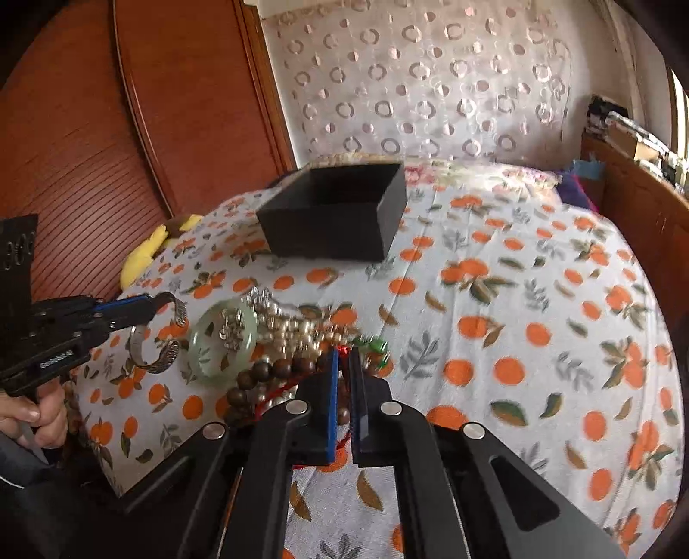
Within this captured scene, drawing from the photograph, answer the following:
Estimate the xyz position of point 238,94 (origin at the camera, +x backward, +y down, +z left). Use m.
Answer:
(-0.939, -0.937, 0.502)

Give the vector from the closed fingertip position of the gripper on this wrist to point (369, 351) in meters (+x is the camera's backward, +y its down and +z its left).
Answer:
(-0.035, 0.002, -0.015)

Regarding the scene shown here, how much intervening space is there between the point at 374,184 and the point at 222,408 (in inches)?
11.22

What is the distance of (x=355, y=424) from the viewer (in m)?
0.076

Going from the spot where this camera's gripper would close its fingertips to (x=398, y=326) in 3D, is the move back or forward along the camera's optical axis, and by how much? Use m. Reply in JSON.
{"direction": "forward", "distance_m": 0.055}

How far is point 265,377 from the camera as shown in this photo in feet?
0.487

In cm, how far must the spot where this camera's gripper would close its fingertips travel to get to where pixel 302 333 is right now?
4.4

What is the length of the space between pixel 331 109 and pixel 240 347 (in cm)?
226.9

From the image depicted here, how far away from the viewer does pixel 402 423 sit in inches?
2.82

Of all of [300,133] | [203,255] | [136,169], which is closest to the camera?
[203,255]

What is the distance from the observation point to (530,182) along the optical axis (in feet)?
2.991

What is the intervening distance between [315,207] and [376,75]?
2.049 meters

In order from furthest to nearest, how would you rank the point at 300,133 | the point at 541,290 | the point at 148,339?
the point at 300,133
the point at 148,339
the point at 541,290

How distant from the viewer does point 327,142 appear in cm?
208.0

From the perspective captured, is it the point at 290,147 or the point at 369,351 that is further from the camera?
the point at 290,147

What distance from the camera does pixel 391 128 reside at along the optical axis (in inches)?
71.29

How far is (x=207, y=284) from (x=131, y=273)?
368 mm

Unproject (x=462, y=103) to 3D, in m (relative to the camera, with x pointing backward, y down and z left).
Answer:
(-1.445, -1.369, -0.876)

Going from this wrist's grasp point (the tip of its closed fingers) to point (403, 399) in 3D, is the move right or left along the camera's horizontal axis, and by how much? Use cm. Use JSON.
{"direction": "right", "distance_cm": 3.4}

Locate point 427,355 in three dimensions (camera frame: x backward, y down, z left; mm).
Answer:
(-162, 42, -54)

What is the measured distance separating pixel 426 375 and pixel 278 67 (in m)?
2.568

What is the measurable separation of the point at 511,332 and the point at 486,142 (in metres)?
2.069

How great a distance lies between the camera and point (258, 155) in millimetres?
1176

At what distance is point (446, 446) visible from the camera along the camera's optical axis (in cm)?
6.7

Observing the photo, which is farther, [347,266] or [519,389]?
[347,266]

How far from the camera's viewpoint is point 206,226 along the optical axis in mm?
414
